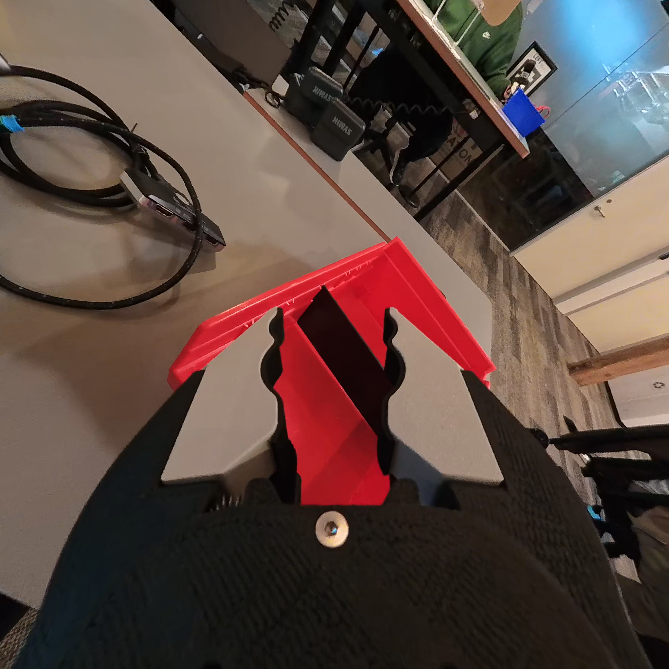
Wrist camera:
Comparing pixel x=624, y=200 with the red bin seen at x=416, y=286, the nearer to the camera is the red bin seen at x=416, y=286.
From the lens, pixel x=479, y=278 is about 270.9 cm away.
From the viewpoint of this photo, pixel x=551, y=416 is 230.2 cm away.
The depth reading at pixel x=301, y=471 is 26.6 cm.
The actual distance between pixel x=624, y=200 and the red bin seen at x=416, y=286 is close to 414.5 cm.
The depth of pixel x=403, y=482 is 6.0 cm.
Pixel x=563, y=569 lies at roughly 4.8 cm from the camera.
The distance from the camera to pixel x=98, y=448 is 19.7 cm.
